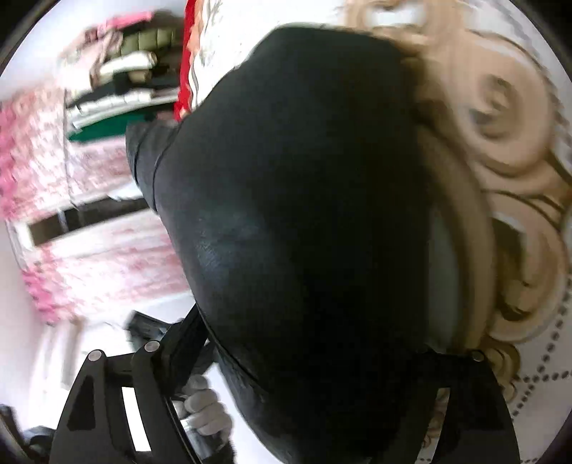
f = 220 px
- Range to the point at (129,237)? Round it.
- 199 centimeters or so.
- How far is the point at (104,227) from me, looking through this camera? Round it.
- The point at (104,227) sits about 178 centimeters away.
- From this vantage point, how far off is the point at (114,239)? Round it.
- I'd estimate 189 centimeters.
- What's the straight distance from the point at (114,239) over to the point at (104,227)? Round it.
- It's about 19 centimeters.
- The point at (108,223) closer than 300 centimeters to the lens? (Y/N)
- Y
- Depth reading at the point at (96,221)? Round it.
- It's about 174 centimeters away.
